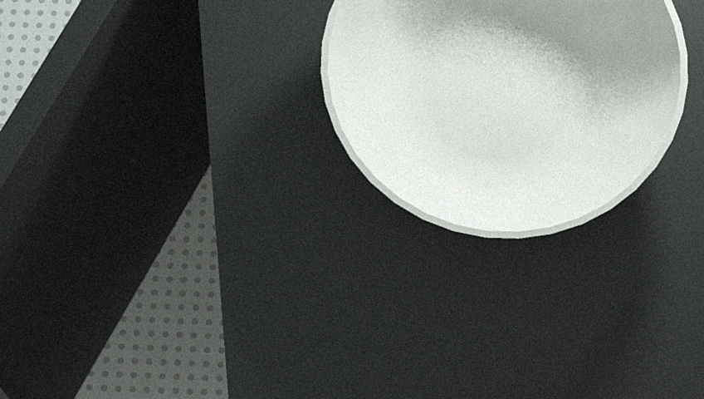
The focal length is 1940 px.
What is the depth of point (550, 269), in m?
0.832
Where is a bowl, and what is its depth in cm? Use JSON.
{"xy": [505, 105], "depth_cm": 85.1}
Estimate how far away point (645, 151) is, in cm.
81.7
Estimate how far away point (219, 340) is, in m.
1.155
